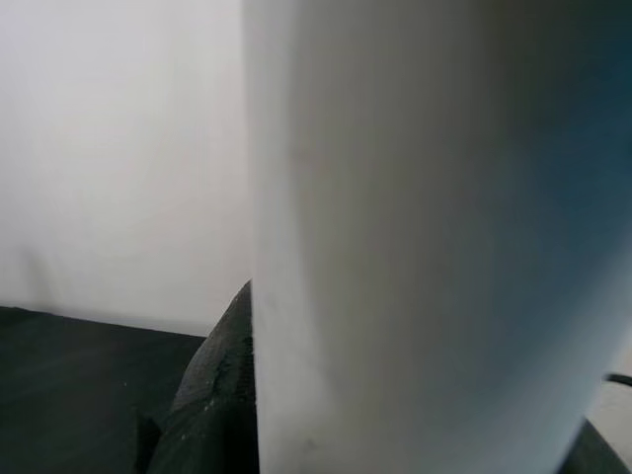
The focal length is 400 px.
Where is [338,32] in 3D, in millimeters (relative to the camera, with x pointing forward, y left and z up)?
(61, -3, 31)

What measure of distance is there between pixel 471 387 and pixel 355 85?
41 mm

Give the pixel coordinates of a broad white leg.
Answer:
[425, 248]

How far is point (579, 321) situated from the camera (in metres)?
0.055

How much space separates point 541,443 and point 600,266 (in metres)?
0.026

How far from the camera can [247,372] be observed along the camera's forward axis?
6.7 centimetres

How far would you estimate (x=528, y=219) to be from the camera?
0.156 feet

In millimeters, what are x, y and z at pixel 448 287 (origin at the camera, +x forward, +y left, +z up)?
(49, -16, -6)

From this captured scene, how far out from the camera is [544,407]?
0.180ft

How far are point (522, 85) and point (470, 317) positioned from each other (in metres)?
0.028

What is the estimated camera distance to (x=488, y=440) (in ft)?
0.177

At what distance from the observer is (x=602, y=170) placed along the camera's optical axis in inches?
1.88

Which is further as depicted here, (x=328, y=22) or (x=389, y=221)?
(x=328, y=22)

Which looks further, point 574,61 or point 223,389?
point 223,389

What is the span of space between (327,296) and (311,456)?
0.090 ft

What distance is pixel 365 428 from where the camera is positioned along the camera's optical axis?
5.6 cm

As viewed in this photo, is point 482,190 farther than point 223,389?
No

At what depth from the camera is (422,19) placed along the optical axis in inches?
1.79
